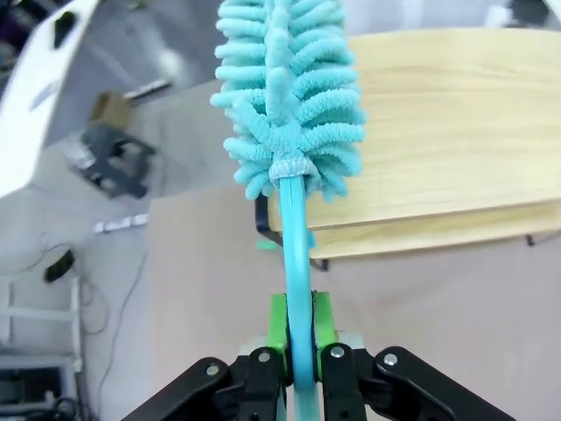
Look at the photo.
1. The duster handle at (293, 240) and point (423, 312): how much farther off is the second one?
That's about 406 mm.
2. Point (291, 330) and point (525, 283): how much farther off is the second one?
That's about 365 mm.
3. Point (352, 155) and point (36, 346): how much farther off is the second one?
That's about 1640 mm.
